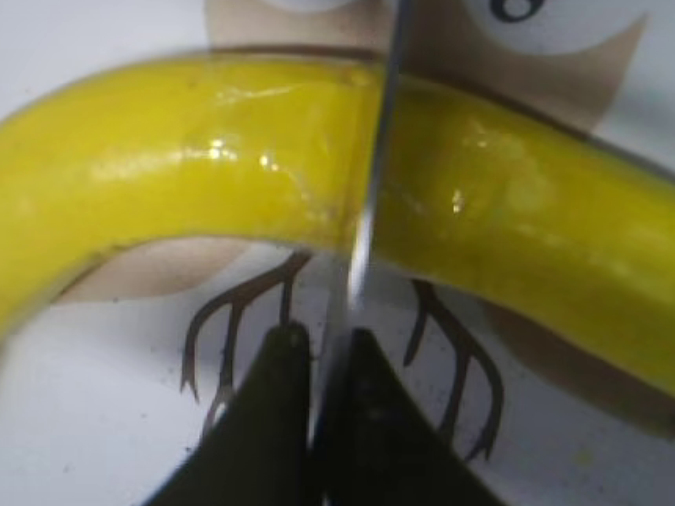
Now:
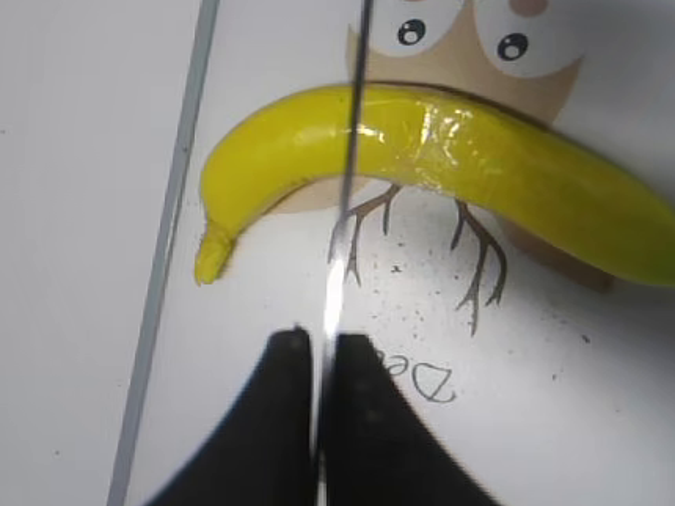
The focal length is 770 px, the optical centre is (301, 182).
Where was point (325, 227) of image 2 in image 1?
[172, 326]
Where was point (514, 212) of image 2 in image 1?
[550, 333]
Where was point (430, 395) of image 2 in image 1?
out of view
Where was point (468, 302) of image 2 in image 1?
hidden
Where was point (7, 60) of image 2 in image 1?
out of view
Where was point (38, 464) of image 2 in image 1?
out of view
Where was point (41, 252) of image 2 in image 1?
out of view
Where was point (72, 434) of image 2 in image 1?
out of view
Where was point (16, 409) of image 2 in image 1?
out of view
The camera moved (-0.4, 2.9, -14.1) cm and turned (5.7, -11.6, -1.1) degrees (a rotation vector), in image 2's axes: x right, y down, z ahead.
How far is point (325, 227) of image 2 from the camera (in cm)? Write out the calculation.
In image 1: (172, 326)
Lens distortion: small
With the camera's turn undone = (172, 326) rotated by (-5.7, 11.6, 1.1) degrees = (325, 404)
Shift in y = 404 - 227 = 177 px
Pixels from centre = 404 - 182 = 222 px
Depth = (focal length * move down - pixels from centre * move ahead) / shift = (770 * 2.9 - 222 * (-14.1)) / 177 = (2233 - (-3130.2)) / 177 = 5363.2 / 177 = 30.3 cm
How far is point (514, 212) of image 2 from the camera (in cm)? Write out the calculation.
In image 1: (550, 333)
Lens distortion: small
With the camera's turn undone = (550, 333) rotated by (-5.7, 11.6, 1.1) degrees = (743, 440)
Shift in x = 743 - 514 = 229 px
Pixels from centre = 743 - 301 = 442 px
Depth = (focal length * move right - pixels from centre * move ahead) / shift = (770 * (-0.4) - 442 * (-14.1)) / 229 = (-308 - (-6232.2)) / 229 = 5924.2 / 229 = 25.9 cm
